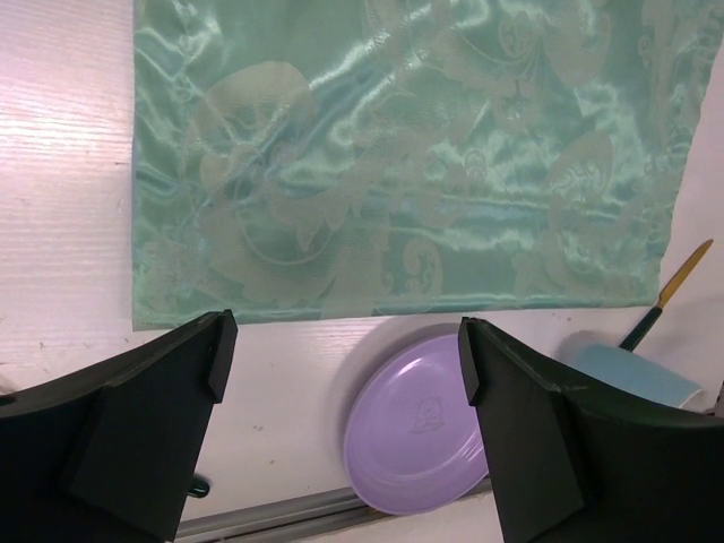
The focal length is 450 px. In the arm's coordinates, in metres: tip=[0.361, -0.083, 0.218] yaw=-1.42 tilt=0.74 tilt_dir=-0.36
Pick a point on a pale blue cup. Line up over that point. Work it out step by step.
Pale blue cup: at (625, 370)
Spot straight below the gripper: (244, 235)
Error right in the picture ≈ 0.383 m
Error up in the picture ≈ -0.162 m
Picture right, in the arm's axes = (cos(yaw), sin(yaw)) = (cos(-1.42), sin(-1.42)) = (0.150, -0.989)
Picture up, in the arm's axes = (-sin(yaw), cos(yaw)) = (0.989, 0.150)
Move = error right · picture right + error up · picture up = 0.383 · (0.150, -0.989) + (-0.162) · (0.989, 0.150) = (-0.103, -0.403) m
Goal = tip + move = (0.361, -0.083) + (-0.103, -0.403) = (0.258, -0.486) m
Length of the move = √((-0.103)² + (-0.403)²) = 0.416 m
Lined up before moving (within 0.02 m)? 0.416 ≥ 0.02, so no
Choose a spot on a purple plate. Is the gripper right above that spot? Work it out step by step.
Purple plate: at (413, 444)
Spot straight below the gripper: (244, 235)
Error right in the picture ≈ 0.156 m
Error up in the picture ≈ -0.225 m
Picture right, in the arm's axes = (cos(yaw), sin(yaw)) = (cos(-1.42), sin(-1.42)) = (0.150, -0.989)
Picture up, in the arm's axes = (-sin(yaw), cos(yaw)) = (0.989, 0.150)
Move = error right · picture right + error up · picture up = 0.156 · (0.150, -0.989) + (-0.225) · (0.989, 0.150) = (-0.199, -0.188) m
Goal = tip + move = (0.361, -0.083) + (-0.199, -0.188) = (0.162, -0.271) m
Length of the move = √((-0.199)² + (-0.188)²) = 0.274 m
Lined up (within 0.02 m)? 0.274 ≥ 0.02, so no
